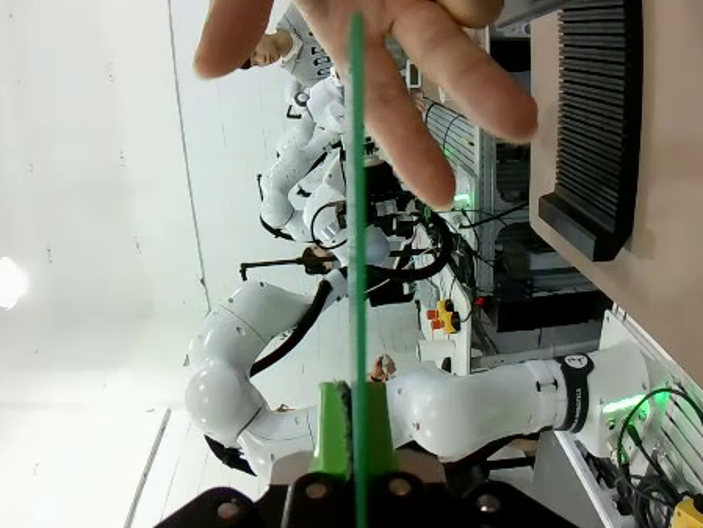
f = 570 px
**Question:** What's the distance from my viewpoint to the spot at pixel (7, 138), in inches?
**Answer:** 181.6 inches.

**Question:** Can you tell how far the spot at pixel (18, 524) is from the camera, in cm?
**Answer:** 292.4 centimetres.

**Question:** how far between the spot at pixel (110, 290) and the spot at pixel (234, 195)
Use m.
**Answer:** 1.667 metres.

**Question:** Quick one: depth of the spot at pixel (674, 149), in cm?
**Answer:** 48.7 centimetres.

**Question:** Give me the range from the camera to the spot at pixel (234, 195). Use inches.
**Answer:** 203.8 inches.

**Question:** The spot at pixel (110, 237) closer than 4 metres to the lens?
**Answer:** No.

